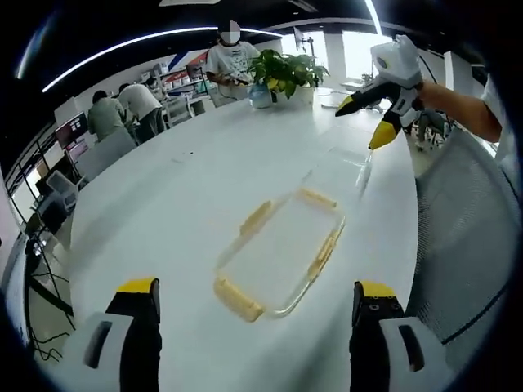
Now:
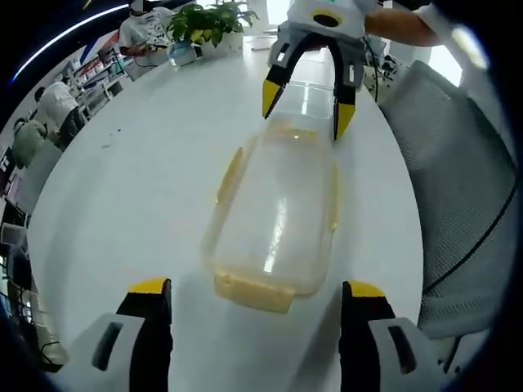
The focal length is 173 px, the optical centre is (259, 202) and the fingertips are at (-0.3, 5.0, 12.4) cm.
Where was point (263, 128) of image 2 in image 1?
[298, 189]
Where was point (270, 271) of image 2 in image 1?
[254, 290]
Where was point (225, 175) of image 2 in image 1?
[250, 215]
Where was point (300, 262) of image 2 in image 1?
[278, 292]
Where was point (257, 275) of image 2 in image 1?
[245, 289]
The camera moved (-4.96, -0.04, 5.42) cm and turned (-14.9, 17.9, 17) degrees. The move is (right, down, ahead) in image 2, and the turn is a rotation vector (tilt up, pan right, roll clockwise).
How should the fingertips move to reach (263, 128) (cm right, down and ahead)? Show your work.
In image 1: (298, 189)
Lens distortion: small
With the camera's turn undone = (298, 189) rotated by (14.9, -17.9, -17) degrees = (232, 139)
Parallax in x = 232 - 263 = -31 px
Pixels from centre = 232 - 259 = -27 px
Depth = (focal length * move right - pixels from centre * move ahead) / parallax = (173 * (-4.96) - (-27) * 5.42) / (-31) = (-858.08 - (-146.34)) / (-31) = -711.74 / (-31) = 23.0 cm
Right of the camera: about 0.5 cm
Down from the camera: about -10.5 cm
From the fingertips = (right, down, depth) - fingertips = (0.5, -10.5, 23.0) - (-0.3, 5.0, 12.4) = (0.8, -15.5, 10.6) cm
Between the fingers? no
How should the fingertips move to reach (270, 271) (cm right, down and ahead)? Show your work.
In image 1: (254, 290)
Lens distortion: small
With the camera's turn undone = (254, 290) rotated by (14.9, -17.9, -17) degrees = (220, 247)
Parallax in x = 220 - 270 = -50 px
Pixels from centre = 220 - 259 = -39 px
Depth = (focal length * move right - pixels from centre * move ahead) / parallax = (173 * (-4.96) - (-39) * 5.42) / (-50) = (-858.08 - (-211.38)) / (-50) = -646.7 / (-50) = 12.9 cm
Right of the camera: about 0.8 cm
Down from the camera: about 5.5 cm
From the fingertips = (right, down, depth) - fingertips = (0.8, 5.5, 12.9) - (-0.3, 5.0, 12.4) = (1.1, 0.5, 0.5) cm
Between the fingers? yes
